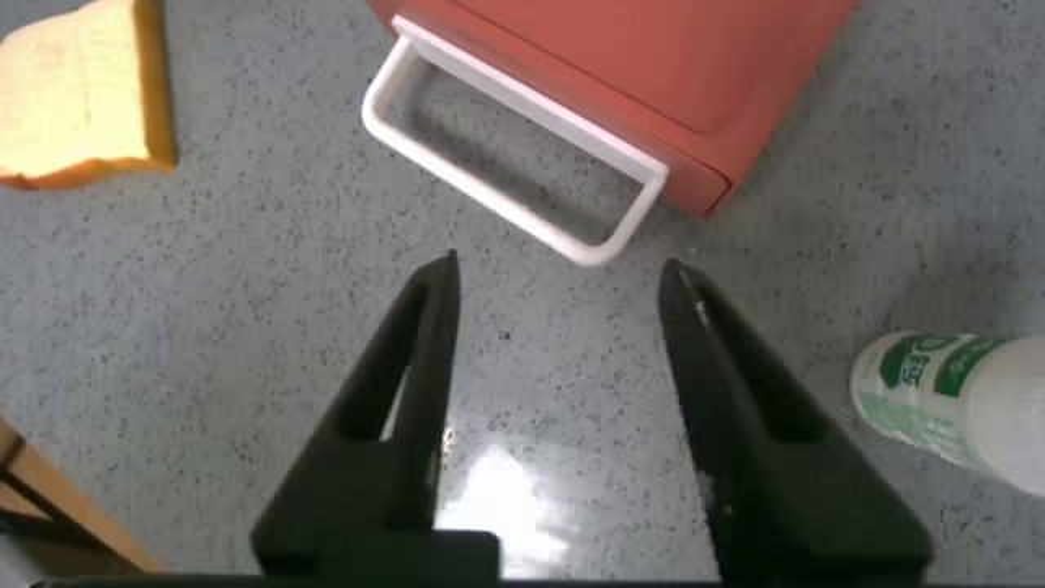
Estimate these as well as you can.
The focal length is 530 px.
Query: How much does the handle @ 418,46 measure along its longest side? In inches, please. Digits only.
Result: 6
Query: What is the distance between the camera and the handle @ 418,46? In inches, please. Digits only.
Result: 10
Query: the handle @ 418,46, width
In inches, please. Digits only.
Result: 2
